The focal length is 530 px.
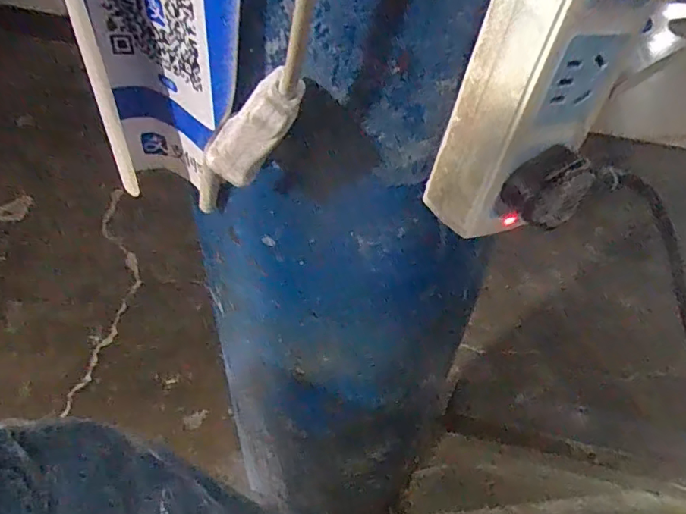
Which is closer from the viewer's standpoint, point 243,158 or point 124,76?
point 243,158

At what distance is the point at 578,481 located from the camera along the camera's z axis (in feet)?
2.055

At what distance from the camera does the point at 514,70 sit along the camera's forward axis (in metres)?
0.176

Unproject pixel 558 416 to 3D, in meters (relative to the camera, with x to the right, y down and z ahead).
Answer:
(0.253, 0.188, 0.618)

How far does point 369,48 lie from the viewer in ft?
0.632

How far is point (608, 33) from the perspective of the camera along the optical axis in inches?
6.89

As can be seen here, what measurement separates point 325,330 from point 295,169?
117 mm

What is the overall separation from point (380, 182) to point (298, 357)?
15.6 centimetres

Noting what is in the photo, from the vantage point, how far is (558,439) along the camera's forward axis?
59.7 centimetres

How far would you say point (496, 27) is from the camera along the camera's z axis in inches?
7.04

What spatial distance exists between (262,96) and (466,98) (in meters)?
0.076

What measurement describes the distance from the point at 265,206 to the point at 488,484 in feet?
1.704

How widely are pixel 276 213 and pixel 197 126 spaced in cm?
5.8

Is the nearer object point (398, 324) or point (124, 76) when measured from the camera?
point (124, 76)

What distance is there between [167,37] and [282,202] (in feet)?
0.288

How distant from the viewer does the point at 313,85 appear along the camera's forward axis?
20.3 centimetres

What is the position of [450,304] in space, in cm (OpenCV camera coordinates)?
(6.9, 3.0, 33.7)

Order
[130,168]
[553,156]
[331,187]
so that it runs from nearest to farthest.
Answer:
[553,156], [331,187], [130,168]

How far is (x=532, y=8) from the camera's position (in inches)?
6.45

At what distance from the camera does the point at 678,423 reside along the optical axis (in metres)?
0.579

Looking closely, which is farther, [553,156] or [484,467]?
[484,467]

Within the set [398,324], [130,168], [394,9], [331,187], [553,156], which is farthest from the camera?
[398,324]

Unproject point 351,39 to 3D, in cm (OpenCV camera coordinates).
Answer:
(0.3, -7.9, 19.0)
